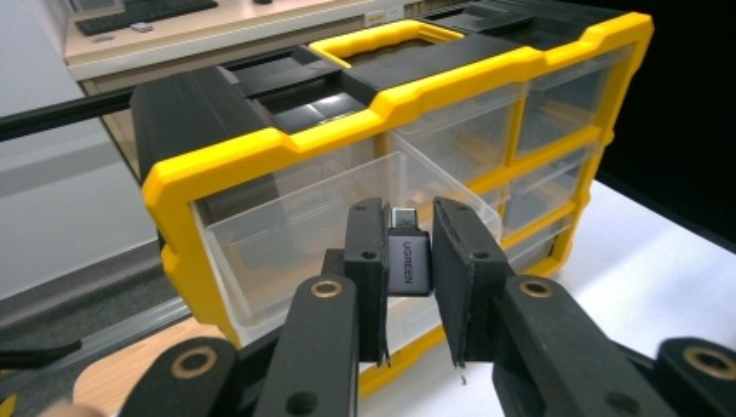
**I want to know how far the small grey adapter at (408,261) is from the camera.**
4.0 in

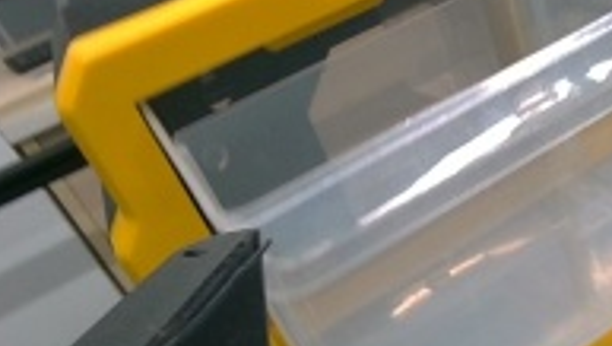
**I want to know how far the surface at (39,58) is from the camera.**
57.2 in

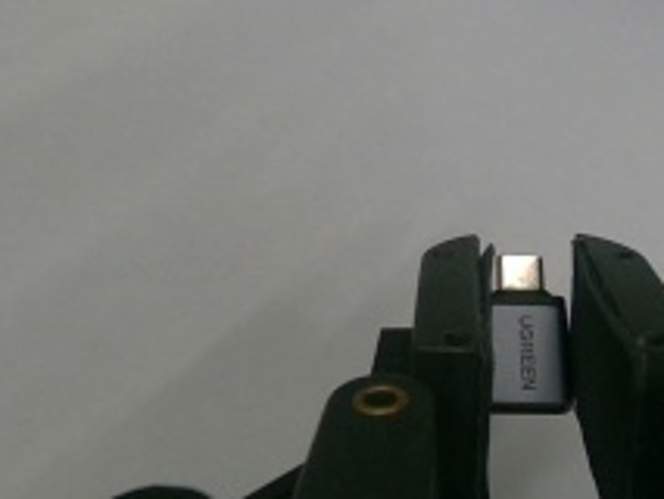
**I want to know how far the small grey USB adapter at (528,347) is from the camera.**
3.5 in

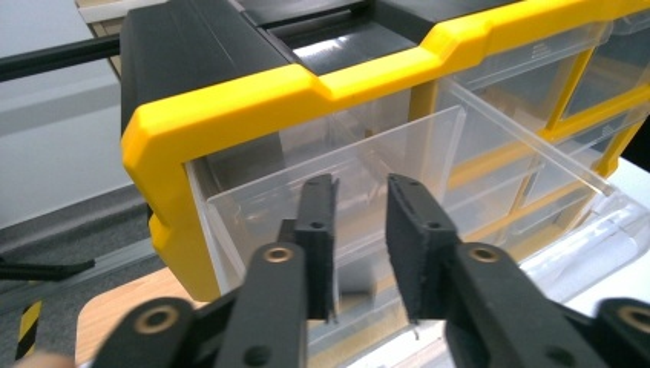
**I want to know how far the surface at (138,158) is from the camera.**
4.3 in

